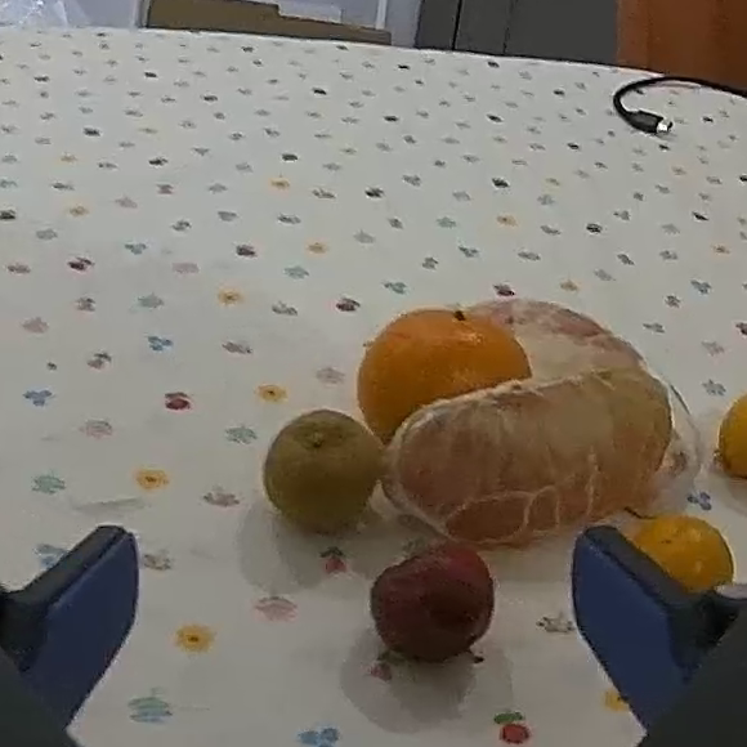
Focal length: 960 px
(1) If the dark red fruit near (434, 599) and the brownish-green fruit near (321, 473) were accidentally swapped, on which side of the brownish-green fruit near (321, 473) would the dark red fruit near (434, 599) then be, right or left?
Solution: left
(2) Which direction, as seen by the camera, would carry the brownish-green fruit near (321, 473) away from the dark red fruit near (434, 599) rather than toward it: right or left?
Solution: left
